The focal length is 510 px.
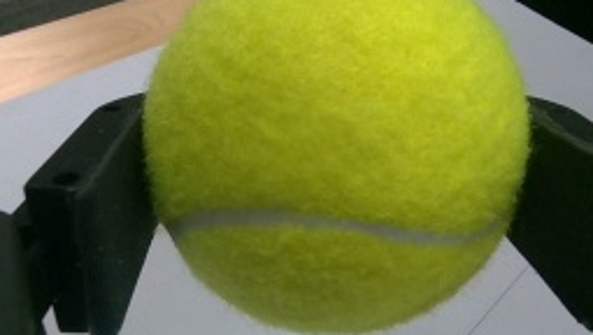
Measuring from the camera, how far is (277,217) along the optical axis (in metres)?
0.078

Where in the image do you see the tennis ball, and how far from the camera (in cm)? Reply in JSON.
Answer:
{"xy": [338, 133], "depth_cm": 7.3}

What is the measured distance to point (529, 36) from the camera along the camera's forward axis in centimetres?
49.9

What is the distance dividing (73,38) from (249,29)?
1.293 ft

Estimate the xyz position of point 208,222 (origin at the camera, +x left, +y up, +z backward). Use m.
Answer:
(0.015, -0.009, -0.084)

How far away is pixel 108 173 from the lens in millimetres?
80

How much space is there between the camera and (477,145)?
79 millimetres

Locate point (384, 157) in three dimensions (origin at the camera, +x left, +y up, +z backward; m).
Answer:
(-0.013, 0.002, -0.074)

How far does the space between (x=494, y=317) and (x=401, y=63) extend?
0.243 m

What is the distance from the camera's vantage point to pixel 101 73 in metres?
0.362

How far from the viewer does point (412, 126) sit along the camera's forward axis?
74mm

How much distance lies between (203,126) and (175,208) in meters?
0.017

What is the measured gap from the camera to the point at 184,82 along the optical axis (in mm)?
82

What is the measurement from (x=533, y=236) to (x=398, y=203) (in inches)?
1.58

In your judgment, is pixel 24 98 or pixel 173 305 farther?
pixel 24 98

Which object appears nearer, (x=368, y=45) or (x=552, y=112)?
(x=368, y=45)

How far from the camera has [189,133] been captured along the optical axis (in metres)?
0.082
